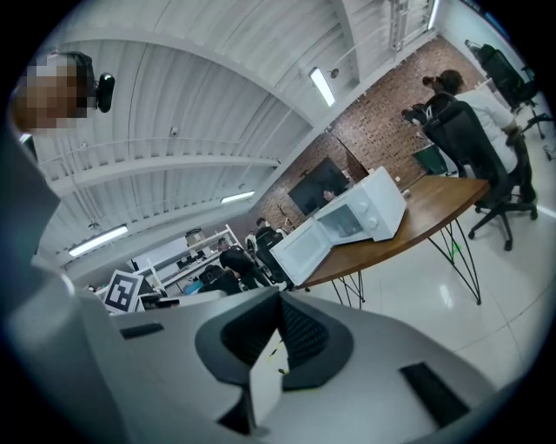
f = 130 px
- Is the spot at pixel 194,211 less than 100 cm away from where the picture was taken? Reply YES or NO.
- NO.
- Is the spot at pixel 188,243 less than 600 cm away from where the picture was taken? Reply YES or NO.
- YES.
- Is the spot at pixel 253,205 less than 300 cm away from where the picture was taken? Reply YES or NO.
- NO.
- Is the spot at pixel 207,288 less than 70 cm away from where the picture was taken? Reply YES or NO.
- NO.
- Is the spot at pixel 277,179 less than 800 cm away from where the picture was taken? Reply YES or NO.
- YES.
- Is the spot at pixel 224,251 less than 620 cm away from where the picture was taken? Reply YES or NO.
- YES.
